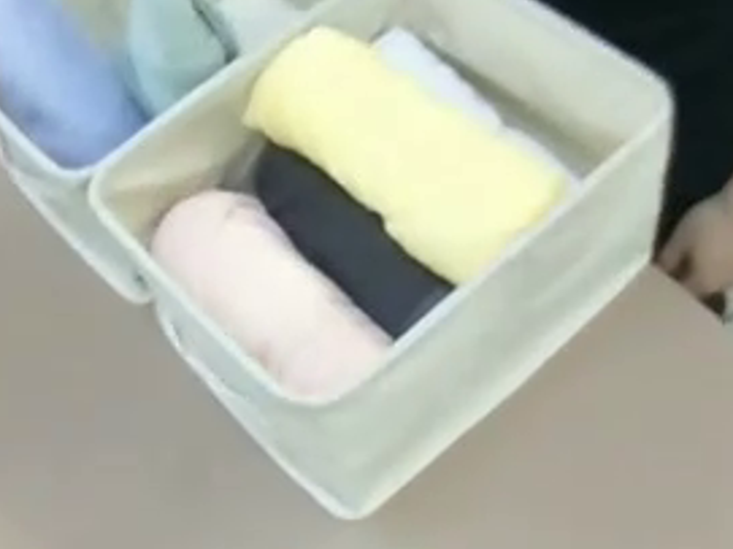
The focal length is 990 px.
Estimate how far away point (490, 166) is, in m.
0.512
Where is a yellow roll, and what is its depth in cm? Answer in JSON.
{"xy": [453, 193], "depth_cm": 51.4}
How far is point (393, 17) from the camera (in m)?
0.626
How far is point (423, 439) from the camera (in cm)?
56.3
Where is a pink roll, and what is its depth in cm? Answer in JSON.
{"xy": [223, 250], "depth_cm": 59.1}
